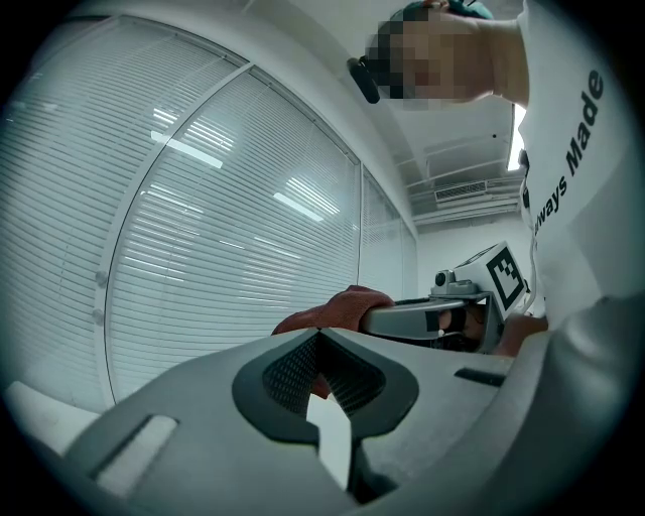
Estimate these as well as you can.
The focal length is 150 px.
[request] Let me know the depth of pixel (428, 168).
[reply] Somewhere near 2.031 m.
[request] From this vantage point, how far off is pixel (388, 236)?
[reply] Approximately 1.500 m.
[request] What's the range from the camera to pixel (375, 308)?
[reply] Estimated at 0.145 m.
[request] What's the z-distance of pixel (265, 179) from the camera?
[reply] Roughly 0.561 m from the viewpoint.
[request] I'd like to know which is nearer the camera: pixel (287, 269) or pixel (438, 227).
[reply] Should be pixel (287, 269).
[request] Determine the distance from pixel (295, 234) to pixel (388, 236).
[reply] Just about 1.169 m.
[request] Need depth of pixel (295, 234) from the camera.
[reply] The depth is 0.653 m.
